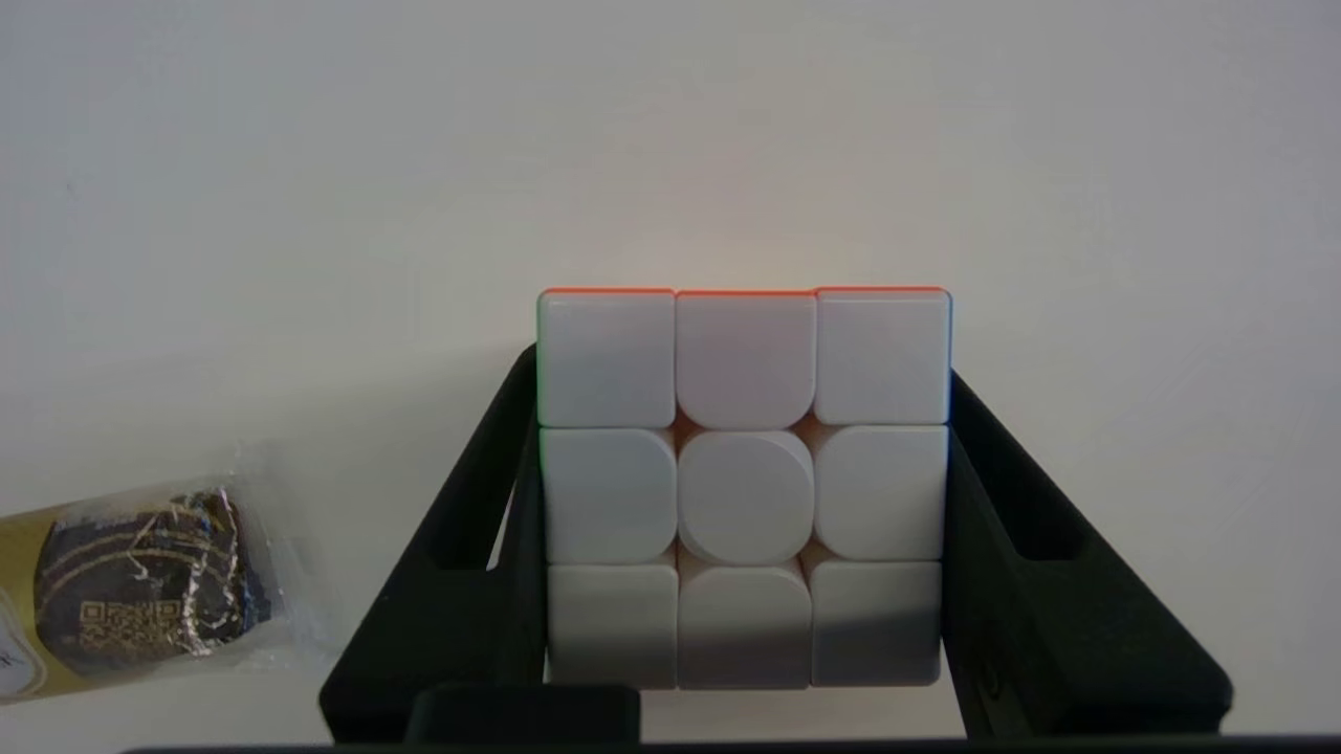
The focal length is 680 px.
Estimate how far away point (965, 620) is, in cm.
9.4
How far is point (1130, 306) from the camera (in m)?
0.179
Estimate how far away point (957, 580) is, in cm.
9.7
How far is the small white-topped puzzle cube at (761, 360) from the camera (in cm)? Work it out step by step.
Actual size ≈ 2.0 cm
Edges: (676, 360), (814, 360)
Apparent size = 814 − 676 = 138 px
Depth = focal length × actual size ÷ apparent size = 680 × 2.0 ÷ 138 = 9.9 cm
